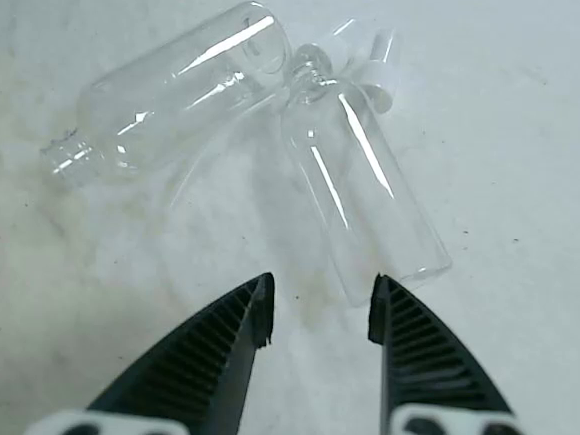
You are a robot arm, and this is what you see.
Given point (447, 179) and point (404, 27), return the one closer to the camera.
point (447, 179)
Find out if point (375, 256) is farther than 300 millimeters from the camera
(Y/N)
N
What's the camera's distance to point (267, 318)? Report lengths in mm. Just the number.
135
